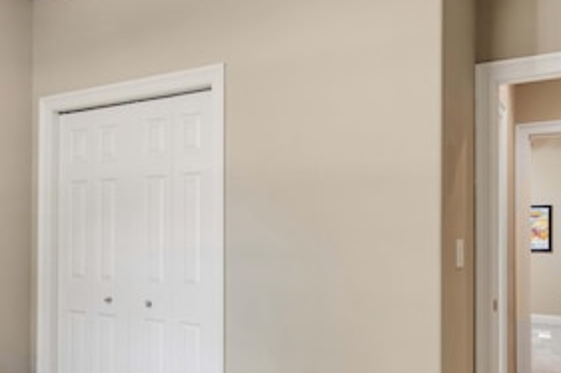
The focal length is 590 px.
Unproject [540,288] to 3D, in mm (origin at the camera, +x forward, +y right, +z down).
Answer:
(8833, 3641, 1477)

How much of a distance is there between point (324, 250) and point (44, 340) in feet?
6.55

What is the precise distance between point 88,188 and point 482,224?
2.23 meters

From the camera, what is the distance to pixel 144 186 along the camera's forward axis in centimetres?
329

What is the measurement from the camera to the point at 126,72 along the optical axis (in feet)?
10.9

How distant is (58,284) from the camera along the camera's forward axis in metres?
3.59

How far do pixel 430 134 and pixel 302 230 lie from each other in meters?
0.69

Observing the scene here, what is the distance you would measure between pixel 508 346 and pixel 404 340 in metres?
2.32

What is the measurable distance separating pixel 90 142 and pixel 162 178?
63 cm

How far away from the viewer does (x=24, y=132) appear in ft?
11.9

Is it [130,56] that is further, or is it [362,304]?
[130,56]

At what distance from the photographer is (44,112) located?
363cm

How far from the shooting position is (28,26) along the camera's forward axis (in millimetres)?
3709

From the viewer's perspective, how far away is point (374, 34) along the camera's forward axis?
264 cm

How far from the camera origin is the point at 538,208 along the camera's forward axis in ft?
29.0

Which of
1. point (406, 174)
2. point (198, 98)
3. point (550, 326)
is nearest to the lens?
point (406, 174)

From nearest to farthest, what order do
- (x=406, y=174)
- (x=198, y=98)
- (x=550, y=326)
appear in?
(x=406, y=174)
(x=198, y=98)
(x=550, y=326)

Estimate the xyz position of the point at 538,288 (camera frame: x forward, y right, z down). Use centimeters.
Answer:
(886, 363, 148)

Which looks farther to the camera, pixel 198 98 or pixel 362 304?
pixel 198 98

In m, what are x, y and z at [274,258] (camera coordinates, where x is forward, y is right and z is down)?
(2.81, -0.04, 0.35)

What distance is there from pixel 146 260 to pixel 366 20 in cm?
169

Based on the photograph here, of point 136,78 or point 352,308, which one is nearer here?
point 352,308

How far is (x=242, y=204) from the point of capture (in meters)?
2.92
